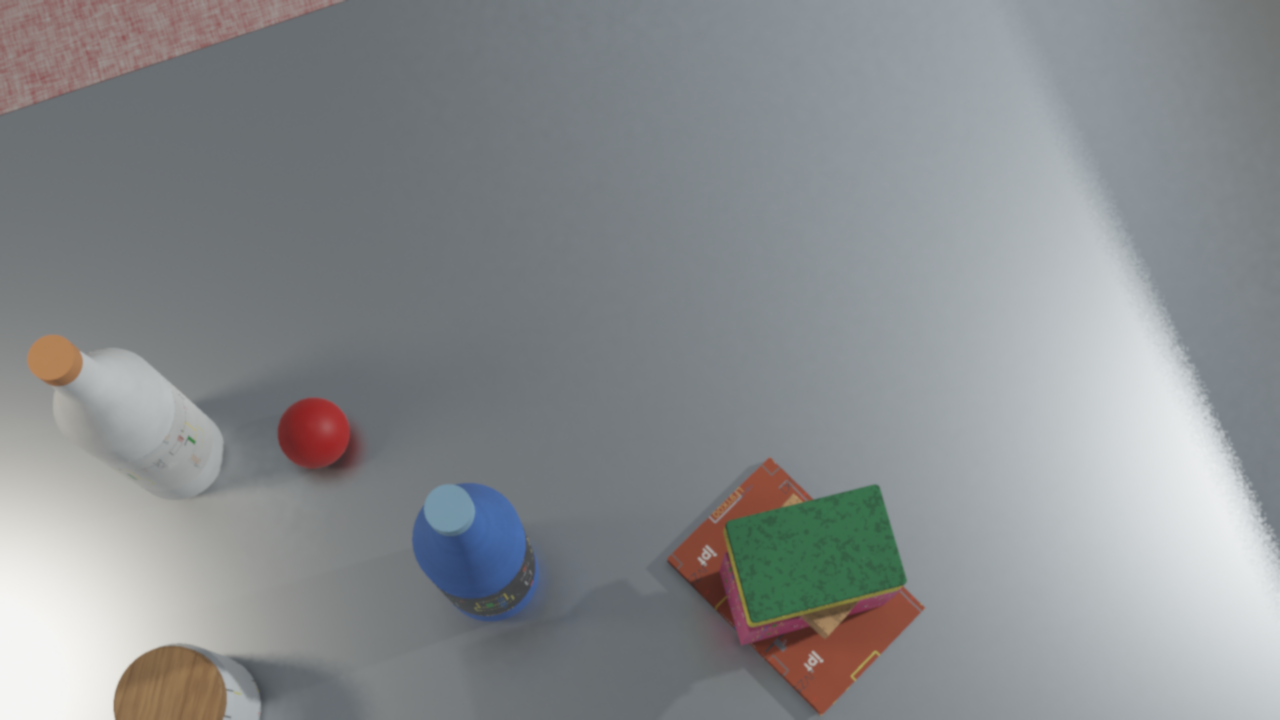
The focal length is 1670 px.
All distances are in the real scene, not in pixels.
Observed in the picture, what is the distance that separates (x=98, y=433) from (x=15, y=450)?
0.249 m

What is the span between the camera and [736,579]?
1.186m

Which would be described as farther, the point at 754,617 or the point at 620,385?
the point at 620,385

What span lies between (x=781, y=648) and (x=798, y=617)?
0.324ft

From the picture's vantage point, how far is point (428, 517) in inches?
40.97

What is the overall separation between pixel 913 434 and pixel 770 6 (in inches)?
15.67

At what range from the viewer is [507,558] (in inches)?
44.83

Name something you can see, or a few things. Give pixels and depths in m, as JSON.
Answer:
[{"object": "ball", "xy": [313, 432], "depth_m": 1.306}]

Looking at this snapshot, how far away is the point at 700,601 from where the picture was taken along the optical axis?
132.7cm

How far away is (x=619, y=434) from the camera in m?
1.362

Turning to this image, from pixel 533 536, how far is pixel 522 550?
17.4 cm

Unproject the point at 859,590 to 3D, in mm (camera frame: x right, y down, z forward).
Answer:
(152, 160, 1158)

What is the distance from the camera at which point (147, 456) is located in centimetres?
120.9

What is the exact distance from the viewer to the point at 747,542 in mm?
1167

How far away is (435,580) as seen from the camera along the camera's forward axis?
1.143 m

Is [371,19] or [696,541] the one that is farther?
[371,19]

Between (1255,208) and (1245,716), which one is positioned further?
(1255,208)

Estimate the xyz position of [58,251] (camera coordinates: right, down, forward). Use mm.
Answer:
(-488, -91, 1404)
